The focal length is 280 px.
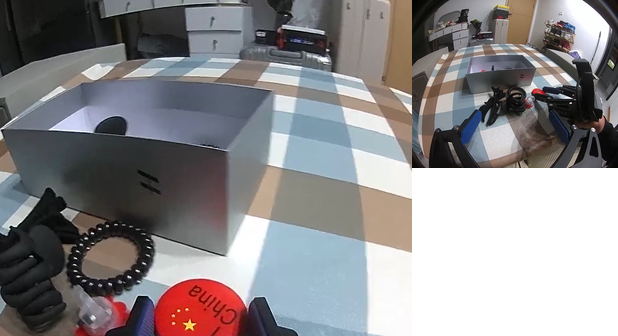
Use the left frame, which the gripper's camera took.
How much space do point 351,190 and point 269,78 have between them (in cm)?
31.0

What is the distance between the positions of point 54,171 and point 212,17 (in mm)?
1647

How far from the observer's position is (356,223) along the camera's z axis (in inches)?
6.52

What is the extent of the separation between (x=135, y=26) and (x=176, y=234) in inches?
90.87

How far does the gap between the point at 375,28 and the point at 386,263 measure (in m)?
1.601

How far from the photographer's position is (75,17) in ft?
5.519

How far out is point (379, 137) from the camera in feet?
0.911

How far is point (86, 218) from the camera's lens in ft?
0.594

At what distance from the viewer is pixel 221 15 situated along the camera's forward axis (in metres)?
1.515

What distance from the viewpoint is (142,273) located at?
13.3 centimetres

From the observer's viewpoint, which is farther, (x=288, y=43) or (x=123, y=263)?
(x=288, y=43)

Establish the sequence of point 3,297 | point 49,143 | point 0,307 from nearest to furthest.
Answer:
point 3,297 < point 0,307 < point 49,143

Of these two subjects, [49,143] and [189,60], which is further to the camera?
[189,60]

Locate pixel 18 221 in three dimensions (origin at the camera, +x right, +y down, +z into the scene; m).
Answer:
(-0.147, 0.034, 0.183)

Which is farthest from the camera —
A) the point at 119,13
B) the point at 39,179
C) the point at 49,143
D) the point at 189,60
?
the point at 119,13

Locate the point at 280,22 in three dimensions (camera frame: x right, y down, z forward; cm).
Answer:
(49.3, -101.2, 169.3)

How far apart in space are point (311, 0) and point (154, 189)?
2.103 m

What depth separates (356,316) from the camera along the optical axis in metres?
0.111

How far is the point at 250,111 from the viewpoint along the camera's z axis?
199 mm

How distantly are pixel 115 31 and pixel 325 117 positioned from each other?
204.5 cm

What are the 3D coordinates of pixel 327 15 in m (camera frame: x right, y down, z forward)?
(0.841, -1.139, 1.679)

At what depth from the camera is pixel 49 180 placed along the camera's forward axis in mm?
182

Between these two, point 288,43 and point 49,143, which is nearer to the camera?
point 49,143
